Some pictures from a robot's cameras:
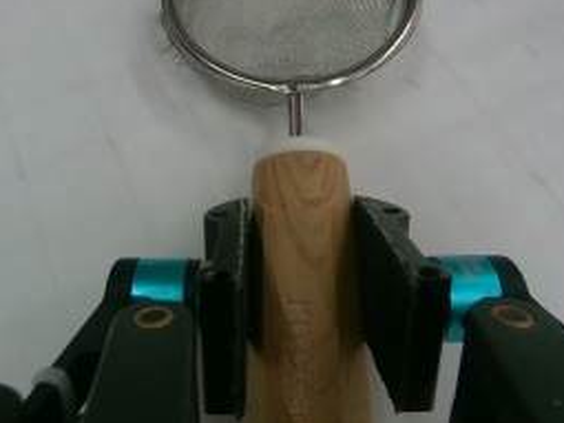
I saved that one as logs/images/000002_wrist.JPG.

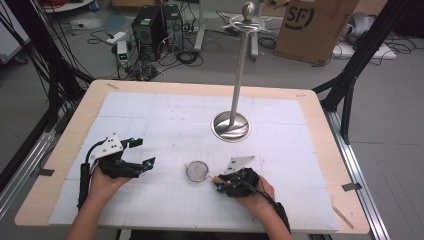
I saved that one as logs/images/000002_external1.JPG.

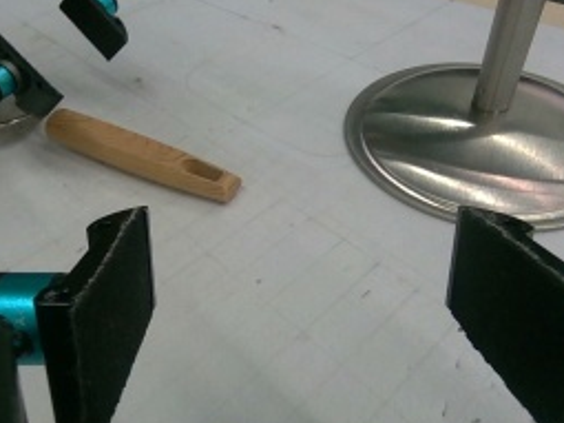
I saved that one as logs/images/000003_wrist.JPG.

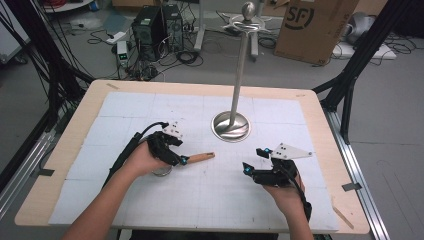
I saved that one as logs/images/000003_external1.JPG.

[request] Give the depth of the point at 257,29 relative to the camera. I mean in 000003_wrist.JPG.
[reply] 38 cm
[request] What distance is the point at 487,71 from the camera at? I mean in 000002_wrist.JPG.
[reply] 14 cm
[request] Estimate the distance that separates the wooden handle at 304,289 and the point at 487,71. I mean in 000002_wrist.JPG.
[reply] 10 cm
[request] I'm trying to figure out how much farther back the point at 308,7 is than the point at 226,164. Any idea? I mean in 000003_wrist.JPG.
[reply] 14 cm
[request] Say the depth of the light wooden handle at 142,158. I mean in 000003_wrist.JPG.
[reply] 24 cm
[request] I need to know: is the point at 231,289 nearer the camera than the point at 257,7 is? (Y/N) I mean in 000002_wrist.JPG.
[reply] Y
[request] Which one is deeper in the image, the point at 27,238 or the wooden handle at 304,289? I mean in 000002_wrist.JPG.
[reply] The point at 27,238
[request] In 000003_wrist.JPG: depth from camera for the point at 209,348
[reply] 18 cm
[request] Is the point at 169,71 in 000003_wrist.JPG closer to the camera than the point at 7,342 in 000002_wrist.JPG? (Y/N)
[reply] N
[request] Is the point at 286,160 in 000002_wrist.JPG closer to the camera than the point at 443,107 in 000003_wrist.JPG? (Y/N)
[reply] Y
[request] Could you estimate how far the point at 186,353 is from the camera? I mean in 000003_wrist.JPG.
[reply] 18 cm
